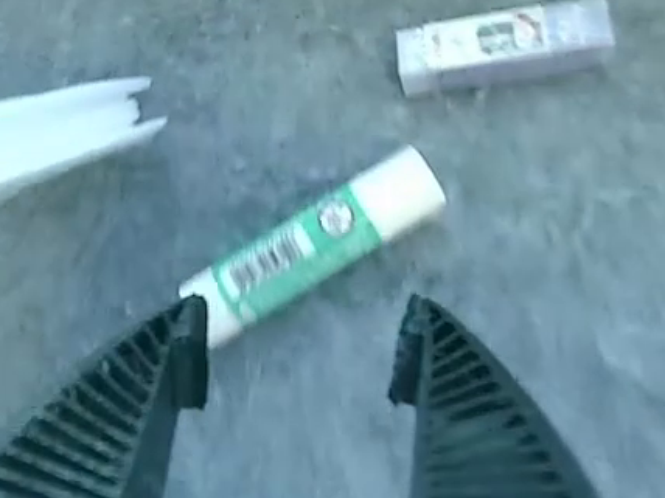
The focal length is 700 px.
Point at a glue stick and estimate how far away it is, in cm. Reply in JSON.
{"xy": [313, 239], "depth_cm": 19.6}
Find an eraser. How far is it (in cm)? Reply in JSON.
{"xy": [502, 44], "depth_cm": 20.0}
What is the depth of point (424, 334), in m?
0.119
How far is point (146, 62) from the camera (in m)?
0.253
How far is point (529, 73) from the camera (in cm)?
20.7
